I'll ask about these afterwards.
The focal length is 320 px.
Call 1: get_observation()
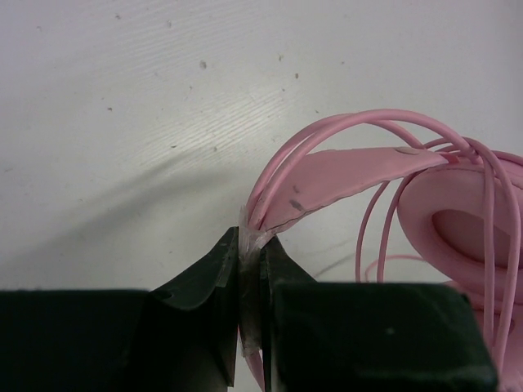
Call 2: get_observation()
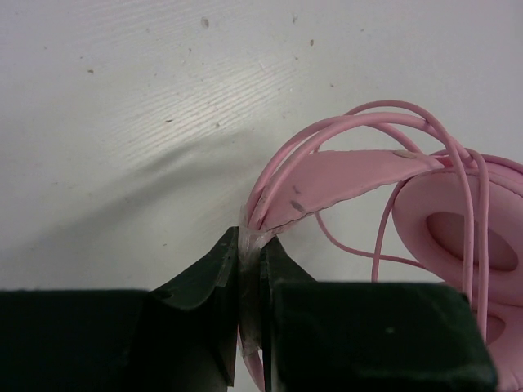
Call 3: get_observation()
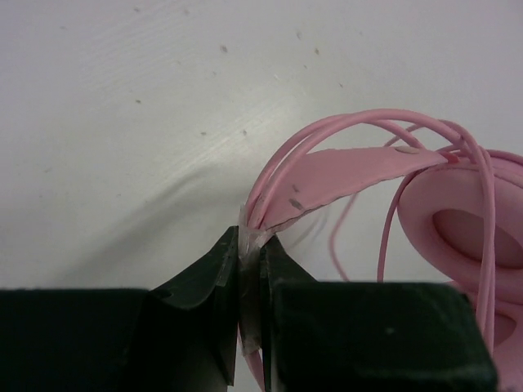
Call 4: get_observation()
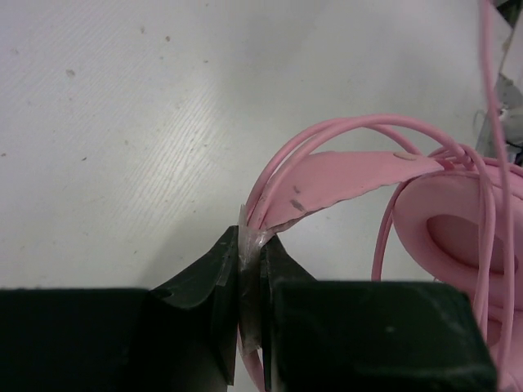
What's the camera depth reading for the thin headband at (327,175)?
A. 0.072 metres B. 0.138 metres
B.
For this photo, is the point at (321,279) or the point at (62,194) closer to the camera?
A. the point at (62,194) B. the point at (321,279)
A.
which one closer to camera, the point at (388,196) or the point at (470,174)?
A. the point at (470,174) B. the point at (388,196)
A.
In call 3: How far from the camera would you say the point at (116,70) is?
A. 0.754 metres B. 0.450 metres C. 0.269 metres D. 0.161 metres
C.
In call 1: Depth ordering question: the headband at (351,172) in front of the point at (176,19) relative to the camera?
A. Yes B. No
A.
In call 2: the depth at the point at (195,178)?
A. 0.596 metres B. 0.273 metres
B.
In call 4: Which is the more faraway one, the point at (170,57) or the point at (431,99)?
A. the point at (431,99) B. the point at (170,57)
A.
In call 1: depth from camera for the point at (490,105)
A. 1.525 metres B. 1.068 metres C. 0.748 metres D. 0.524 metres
D.
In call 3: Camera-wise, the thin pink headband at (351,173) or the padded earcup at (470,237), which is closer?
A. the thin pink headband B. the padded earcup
A.
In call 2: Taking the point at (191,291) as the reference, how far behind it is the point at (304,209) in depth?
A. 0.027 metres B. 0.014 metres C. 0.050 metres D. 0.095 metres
C.
